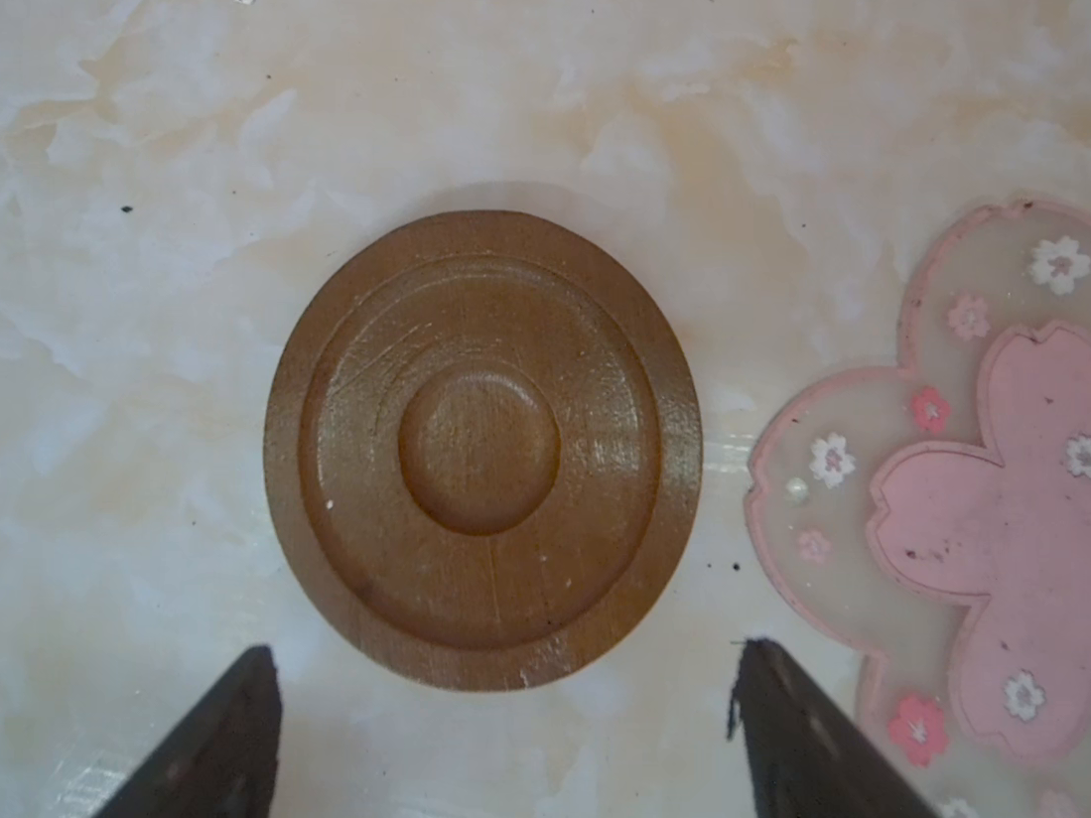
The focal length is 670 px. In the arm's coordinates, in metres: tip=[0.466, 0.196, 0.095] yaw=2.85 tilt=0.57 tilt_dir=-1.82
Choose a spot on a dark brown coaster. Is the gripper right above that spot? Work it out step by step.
Dark brown coaster: pixel (477, 445)
Spot straight below the gripper: (512, 567)
Offset right in the image ≈ -0.008 m
Offset up in the image ≈ 0.027 m
Image right, in the arm's axes = (cos(yaw), sin(yaw)) = (cos(2.85), sin(2.85)) = (-0.958, 0.287)
Image up, in the arm's axes = (-sin(yaw), cos(yaw)) = (-0.287, -0.958)
Move = offset right · image right + offset up · image up = -0.008 · (-0.958, 0.287) + 0.027 · (-0.287, -0.958) = (0.000, -0.028) m
New position = tip + move = (0.466, 0.196) + (0.000, -0.028) = (0.466, 0.168) m
Distance to move = √(0.000² + (-0.028)²) = 0.028 m
Lined up (within 0.02 m)? 0.028 ≥ 0.02, so no
